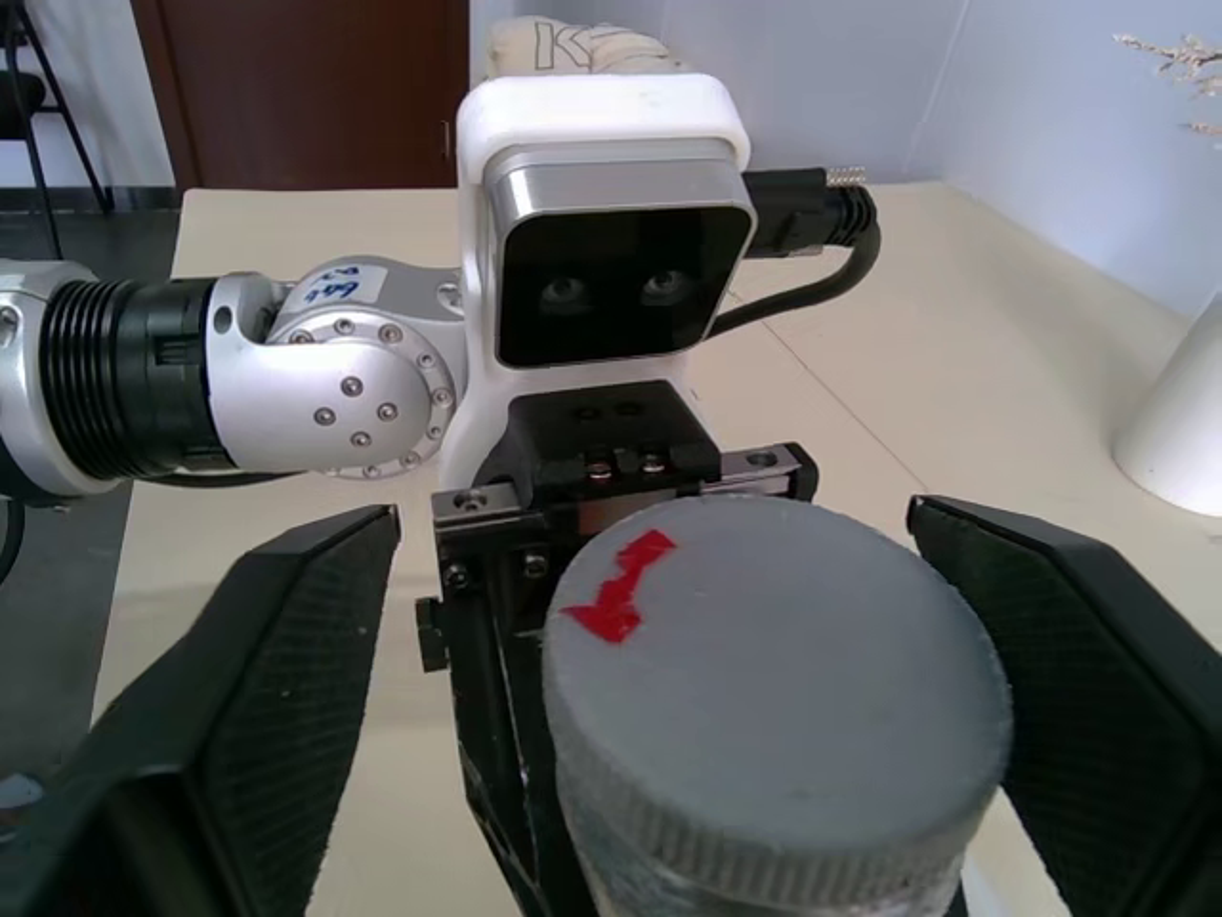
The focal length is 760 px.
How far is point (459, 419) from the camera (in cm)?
16.9
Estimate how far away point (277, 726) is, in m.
0.07
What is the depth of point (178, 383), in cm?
19.3
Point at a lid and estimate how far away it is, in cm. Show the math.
Position in the image: (774, 726)
Opposite edges: (545, 704), (1011, 704)
Size in the image = 1011 - 545 = 466 px
Physical size ≈ 4.4 cm
Depth = focal length · physical size / size in the image = 760 · 4.4 / 466 = 7.2 cm
